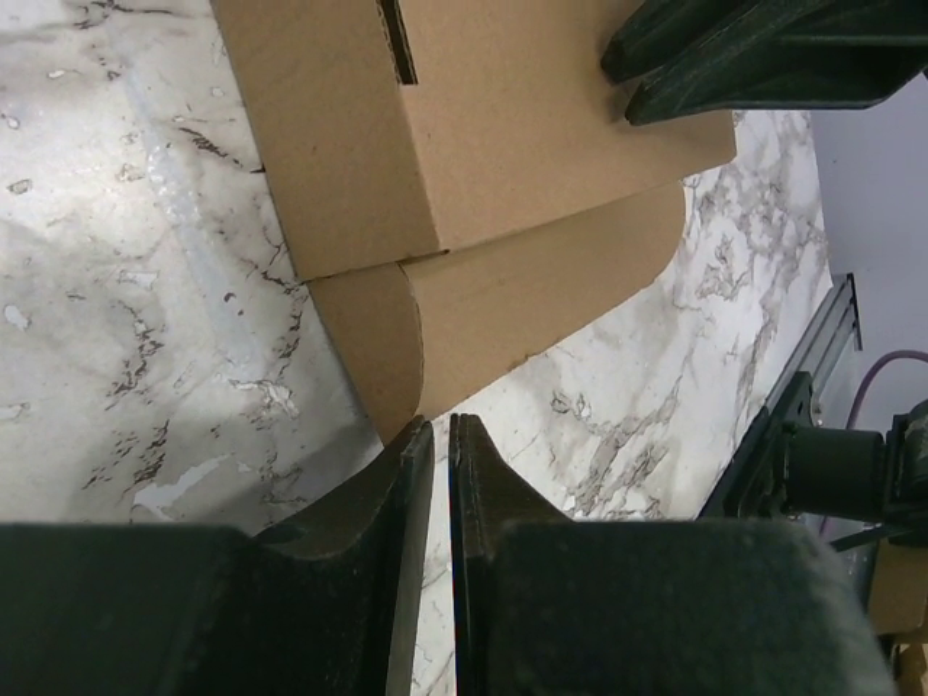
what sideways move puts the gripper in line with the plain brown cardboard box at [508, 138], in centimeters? 1.6 cm right.
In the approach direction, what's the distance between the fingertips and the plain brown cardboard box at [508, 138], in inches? 1.4 in.
